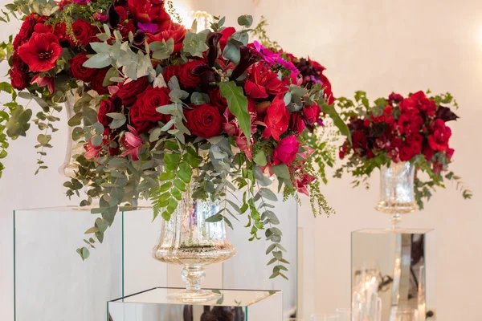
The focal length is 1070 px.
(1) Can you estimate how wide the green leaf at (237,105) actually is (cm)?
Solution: 3
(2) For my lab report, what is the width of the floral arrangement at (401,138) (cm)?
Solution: 40
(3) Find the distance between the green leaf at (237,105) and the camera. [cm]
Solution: 180
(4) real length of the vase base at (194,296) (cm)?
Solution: 10
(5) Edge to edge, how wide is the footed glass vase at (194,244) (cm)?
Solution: 15
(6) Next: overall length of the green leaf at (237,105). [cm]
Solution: 11
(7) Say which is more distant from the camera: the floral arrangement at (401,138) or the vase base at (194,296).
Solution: floral arrangement
